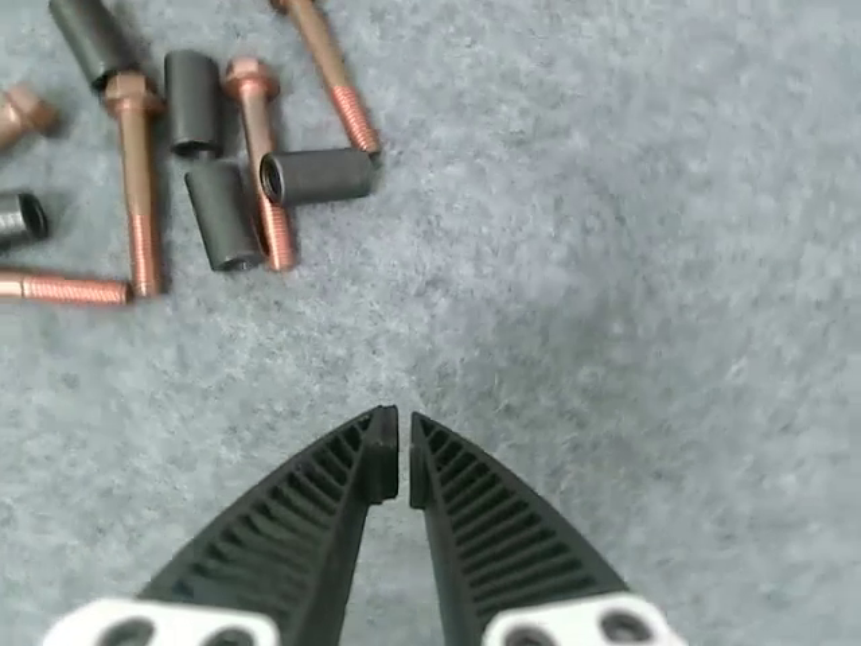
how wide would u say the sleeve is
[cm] Somewhere near 1.7 centimetres.
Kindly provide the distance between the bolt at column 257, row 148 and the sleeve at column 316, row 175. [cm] The distance is about 2.7 centimetres.
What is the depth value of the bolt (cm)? The bolt sits about 21.3 centimetres away.
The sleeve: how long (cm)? I'd put the sleeve at 3.9 centimetres.
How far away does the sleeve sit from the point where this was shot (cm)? It's about 20.3 centimetres away.
